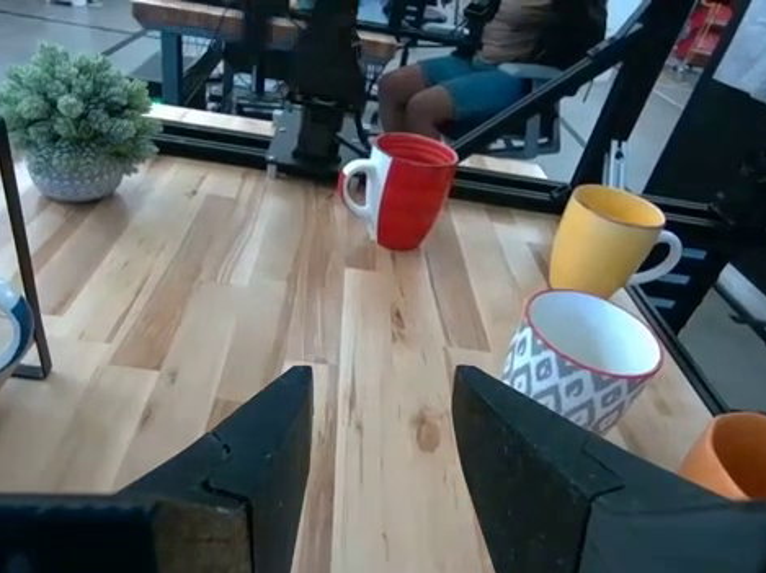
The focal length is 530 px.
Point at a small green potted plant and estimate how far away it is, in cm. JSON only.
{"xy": [71, 105], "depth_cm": 46.9}
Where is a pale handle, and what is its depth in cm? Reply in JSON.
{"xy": [670, 239], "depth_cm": 51.8}
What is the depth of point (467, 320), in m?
0.497
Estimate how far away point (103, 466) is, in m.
0.317
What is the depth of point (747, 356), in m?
2.150
